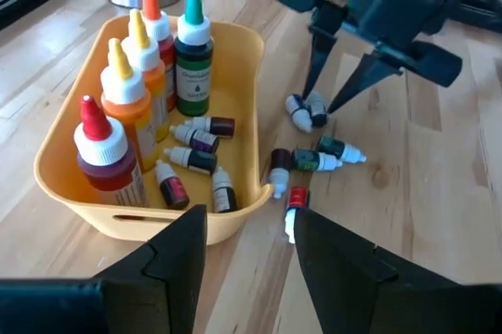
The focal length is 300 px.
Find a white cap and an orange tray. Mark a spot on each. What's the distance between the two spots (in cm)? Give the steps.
White cap: at (101, 152), depth ~ 16.7 cm
Orange tray: at (62, 181), depth ~ 18.4 cm
Gap across the image ~ 3.6 cm
Depth gap = 18.4 - 16.7 = 1.7 cm
Straight-line distance = sqrt(gap across the image**2 + depth gap**2) = sqrt(3.6**2 + 1.7**2) = 4.0 cm
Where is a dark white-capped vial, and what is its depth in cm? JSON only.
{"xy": [169, 184], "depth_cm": 25.1}
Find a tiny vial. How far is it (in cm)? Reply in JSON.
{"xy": [199, 139], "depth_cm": 28.0}
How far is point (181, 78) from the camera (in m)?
0.280
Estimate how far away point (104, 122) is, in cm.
16.1
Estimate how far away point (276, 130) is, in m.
0.324
